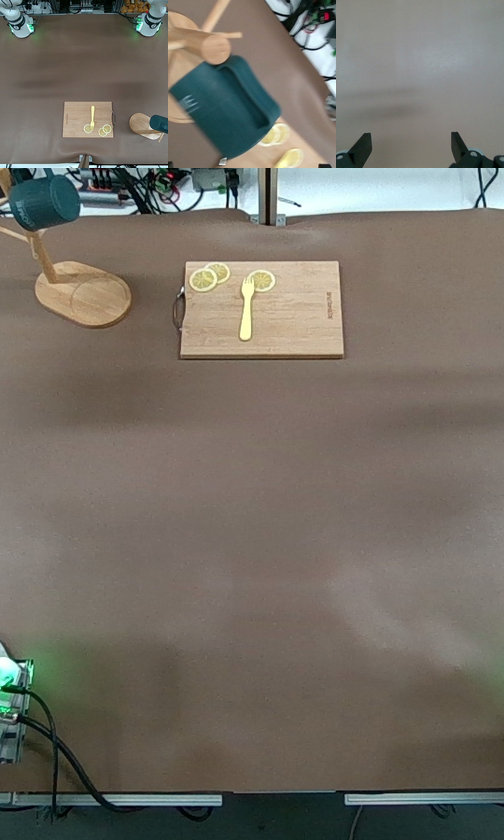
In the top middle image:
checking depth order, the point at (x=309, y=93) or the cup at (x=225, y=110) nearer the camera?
Closer: the cup at (x=225, y=110)
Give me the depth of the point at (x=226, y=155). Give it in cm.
22.3 centimeters from the camera.
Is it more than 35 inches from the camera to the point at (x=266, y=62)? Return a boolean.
false
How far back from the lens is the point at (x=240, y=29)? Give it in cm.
It's 51.6 centimeters away.
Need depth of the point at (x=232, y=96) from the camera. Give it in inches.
Looks like 8.3 inches.
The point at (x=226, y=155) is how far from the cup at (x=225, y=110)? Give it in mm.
approx 44 millimeters
